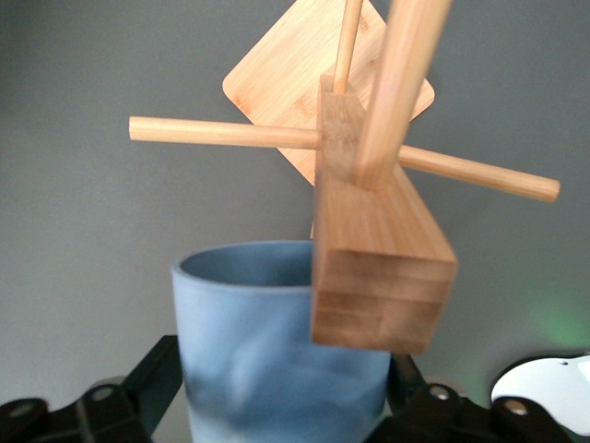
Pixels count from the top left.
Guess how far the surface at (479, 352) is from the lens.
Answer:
Approximately 52.1 centimetres.
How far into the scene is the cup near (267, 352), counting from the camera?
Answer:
The camera is 10.3 centimetres from the cup near (267, 352).
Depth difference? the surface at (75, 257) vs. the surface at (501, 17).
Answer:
My estimate is 15.6 centimetres.
